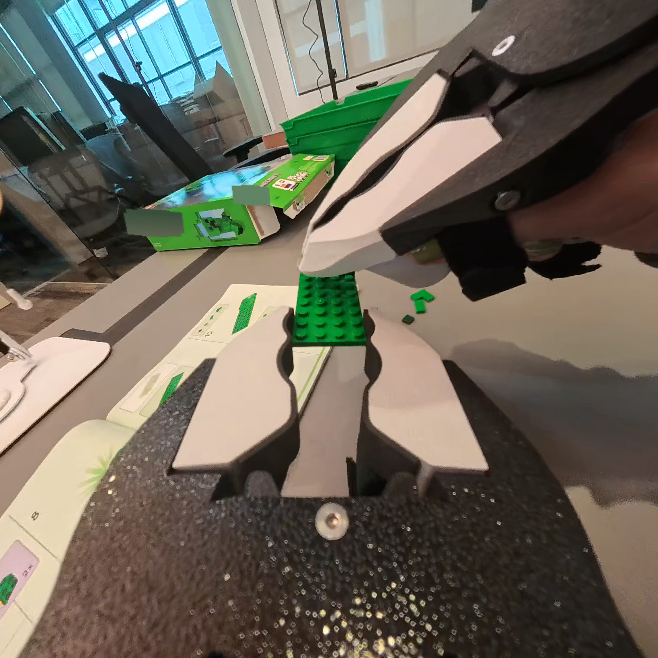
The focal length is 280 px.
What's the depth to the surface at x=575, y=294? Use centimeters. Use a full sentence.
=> Relative to the camera, the surface at x=575, y=294 sits at a depth of 22.1 cm.
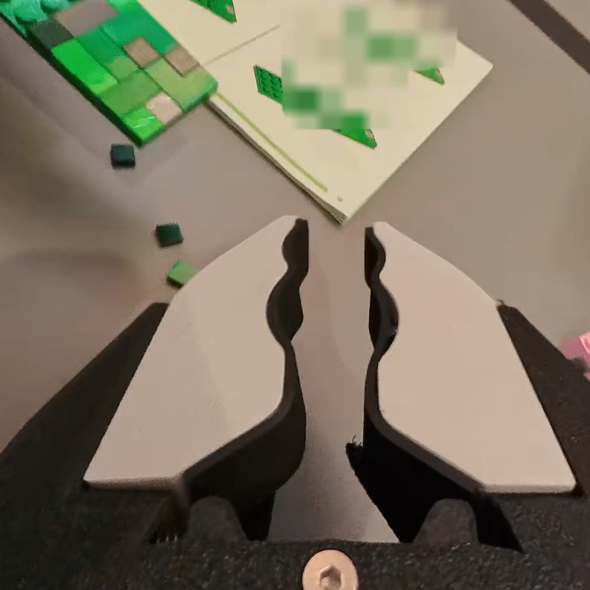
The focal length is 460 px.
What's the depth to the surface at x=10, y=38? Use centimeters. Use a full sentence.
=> Relative to the camera, the surface at x=10, y=38 sits at a depth of 18.8 cm.
